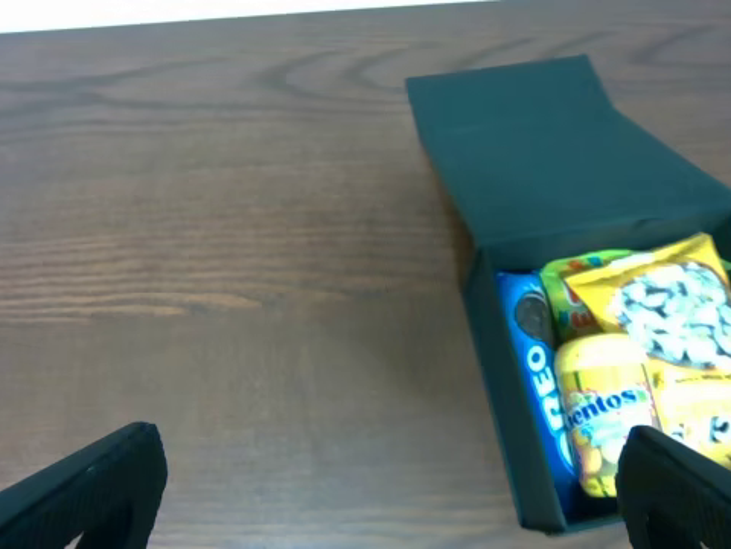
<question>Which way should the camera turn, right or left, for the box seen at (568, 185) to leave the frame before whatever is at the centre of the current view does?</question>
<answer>Left</answer>
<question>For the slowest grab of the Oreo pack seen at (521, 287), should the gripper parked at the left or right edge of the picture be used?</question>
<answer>Left</answer>
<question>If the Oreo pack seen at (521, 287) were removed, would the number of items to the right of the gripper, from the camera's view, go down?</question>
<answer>Yes</answer>
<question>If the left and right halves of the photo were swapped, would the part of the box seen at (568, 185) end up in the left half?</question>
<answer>Yes</answer>
